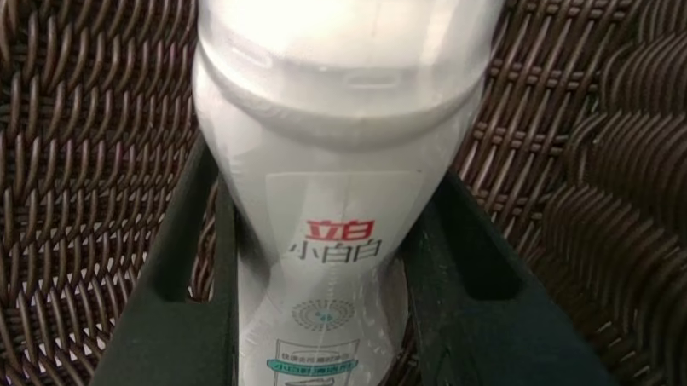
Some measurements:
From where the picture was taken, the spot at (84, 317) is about 203 millimetres away.
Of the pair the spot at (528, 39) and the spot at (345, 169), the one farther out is the spot at (528, 39).
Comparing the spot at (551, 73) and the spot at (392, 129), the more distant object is the spot at (551, 73).
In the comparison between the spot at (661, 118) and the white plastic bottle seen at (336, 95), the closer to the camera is the white plastic bottle seen at (336, 95).
